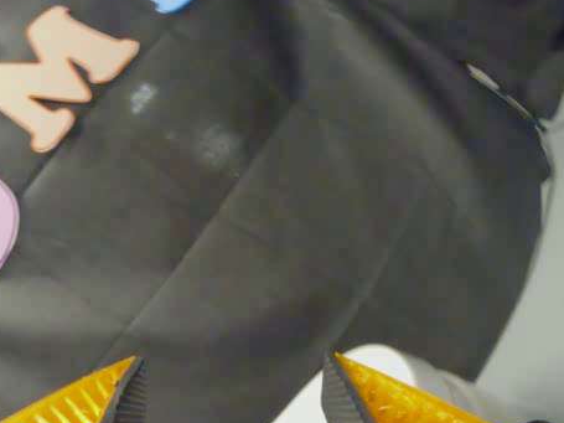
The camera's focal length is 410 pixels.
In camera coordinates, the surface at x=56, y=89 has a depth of 69.5 cm.
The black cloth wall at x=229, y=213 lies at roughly 71.7 cm from the camera.
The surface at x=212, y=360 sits 64.9 cm from the camera.
